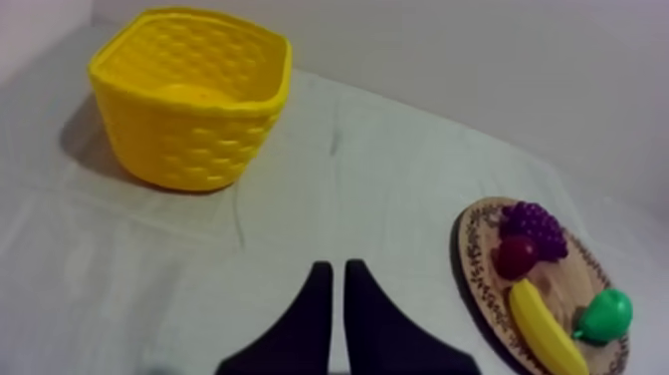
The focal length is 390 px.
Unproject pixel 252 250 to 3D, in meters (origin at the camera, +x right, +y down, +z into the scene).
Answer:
(-0.076, 0.056, 0.350)

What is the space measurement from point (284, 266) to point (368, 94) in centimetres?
43.2

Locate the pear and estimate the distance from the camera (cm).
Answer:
(604, 315), 37.9 cm

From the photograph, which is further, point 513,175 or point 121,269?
point 513,175

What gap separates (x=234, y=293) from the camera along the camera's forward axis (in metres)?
0.309

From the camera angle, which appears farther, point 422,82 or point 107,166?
point 422,82

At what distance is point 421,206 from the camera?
491mm

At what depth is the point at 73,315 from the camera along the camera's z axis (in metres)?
0.233

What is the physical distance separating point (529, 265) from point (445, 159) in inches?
9.40

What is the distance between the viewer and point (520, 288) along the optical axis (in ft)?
1.282

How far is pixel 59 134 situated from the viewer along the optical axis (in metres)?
0.360

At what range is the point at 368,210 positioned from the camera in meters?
0.451

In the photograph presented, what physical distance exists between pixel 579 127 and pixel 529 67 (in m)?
0.207

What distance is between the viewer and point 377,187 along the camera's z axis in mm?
492

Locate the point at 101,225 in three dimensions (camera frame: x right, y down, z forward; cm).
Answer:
(-21.3, 3.2, 30.4)

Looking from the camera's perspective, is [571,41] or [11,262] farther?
[571,41]

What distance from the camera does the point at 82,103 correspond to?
0.413m

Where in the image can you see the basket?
(194,94)

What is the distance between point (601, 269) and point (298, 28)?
658 millimetres
